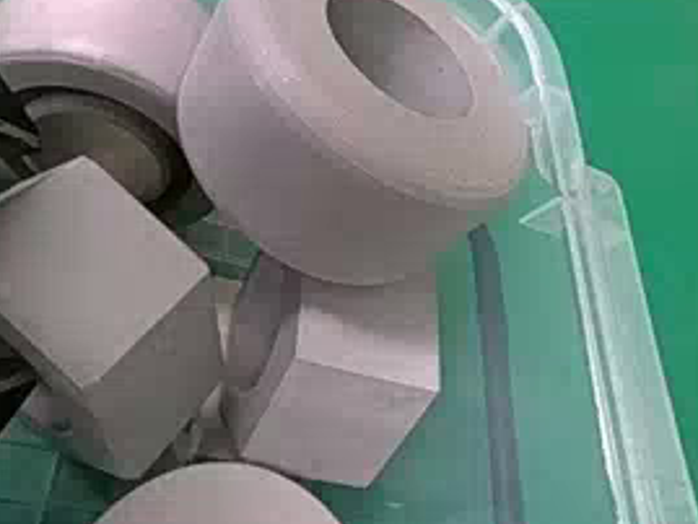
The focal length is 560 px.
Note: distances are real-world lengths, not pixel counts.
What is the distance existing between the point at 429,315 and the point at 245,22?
10.6 cm

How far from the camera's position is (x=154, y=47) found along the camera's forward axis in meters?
0.162

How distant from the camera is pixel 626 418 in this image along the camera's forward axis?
140mm

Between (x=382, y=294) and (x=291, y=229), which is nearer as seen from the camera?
(x=291, y=229)

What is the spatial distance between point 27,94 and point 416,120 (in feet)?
0.404

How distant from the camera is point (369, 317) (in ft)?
0.570

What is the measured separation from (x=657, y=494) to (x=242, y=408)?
4.70 inches

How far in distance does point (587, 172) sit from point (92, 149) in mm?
161

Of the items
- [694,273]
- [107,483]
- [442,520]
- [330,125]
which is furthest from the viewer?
[694,273]

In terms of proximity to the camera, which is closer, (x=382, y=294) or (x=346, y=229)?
(x=346, y=229)

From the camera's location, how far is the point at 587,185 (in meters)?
0.176

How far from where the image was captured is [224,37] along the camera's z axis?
13.1cm

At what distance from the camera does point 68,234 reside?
0.464ft

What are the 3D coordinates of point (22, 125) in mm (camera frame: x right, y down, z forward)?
(-86, -36, 137)

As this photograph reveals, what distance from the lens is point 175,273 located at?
6.11 inches

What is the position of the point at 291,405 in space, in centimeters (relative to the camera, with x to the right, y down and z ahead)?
(-1.8, 4.4, 16.9)

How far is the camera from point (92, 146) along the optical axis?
18.4cm

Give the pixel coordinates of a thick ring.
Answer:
[278,133]
